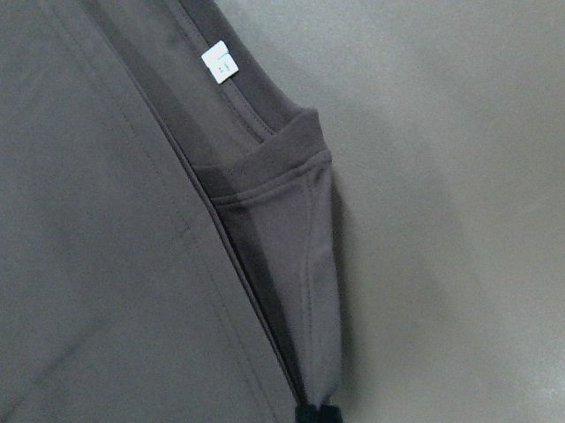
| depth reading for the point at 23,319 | 0.227 meters. |
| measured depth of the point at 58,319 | 0.223 meters. |
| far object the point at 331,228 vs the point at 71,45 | The point at 71,45. |
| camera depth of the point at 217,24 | 0.206 meters. |
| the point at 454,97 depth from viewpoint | 0.188 meters. |
